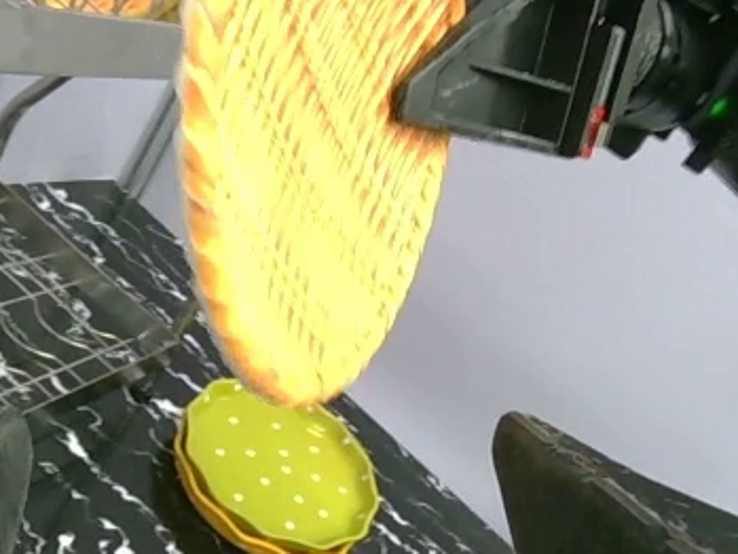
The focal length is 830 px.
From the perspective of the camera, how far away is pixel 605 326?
2.896 ft

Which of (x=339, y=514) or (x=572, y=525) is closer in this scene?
(x=572, y=525)

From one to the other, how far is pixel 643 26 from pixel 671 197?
547 millimetres

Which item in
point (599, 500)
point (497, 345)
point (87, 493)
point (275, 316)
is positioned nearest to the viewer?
point (599, 500)

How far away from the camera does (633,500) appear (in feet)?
0.338

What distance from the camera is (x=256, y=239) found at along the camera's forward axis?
198 mm

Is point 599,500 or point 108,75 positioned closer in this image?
point 599,500

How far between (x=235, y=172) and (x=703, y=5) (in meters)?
0.282

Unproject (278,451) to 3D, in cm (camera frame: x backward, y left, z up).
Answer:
(-76.1, 8.6, -16.4)

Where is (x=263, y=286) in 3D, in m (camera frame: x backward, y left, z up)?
(-0.198, 0.026, -0.002)

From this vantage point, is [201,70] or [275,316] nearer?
[201,70]

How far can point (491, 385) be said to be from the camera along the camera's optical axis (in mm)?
937

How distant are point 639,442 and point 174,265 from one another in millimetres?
562

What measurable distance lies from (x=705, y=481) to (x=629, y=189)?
30.7cm

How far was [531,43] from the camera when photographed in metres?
0.314

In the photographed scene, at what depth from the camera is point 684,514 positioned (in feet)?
0.325

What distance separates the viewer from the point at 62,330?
76.3 cm

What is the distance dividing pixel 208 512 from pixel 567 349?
1.425ft

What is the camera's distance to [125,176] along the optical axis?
1081 millimetres

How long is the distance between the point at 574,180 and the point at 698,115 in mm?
480

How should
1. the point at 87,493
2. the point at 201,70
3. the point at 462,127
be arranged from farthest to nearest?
the point at 87,493, the point at 462,127, the point at 201,70

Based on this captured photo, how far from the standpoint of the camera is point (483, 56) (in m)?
0.294

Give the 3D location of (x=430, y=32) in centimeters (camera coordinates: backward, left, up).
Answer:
(-28.6, -2.0, 8.2)
